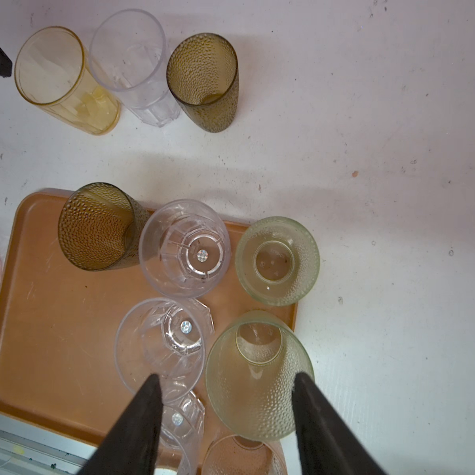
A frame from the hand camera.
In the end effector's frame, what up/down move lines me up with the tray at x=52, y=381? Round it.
down 22 centimetres
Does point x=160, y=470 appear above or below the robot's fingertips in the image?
below
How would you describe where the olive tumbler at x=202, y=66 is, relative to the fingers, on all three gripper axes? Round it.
left 2 centimetres; up 11 centimetres; forward 29 centimetres
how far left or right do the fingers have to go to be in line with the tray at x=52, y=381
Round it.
left 21 centimetres
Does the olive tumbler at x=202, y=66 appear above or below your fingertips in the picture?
above
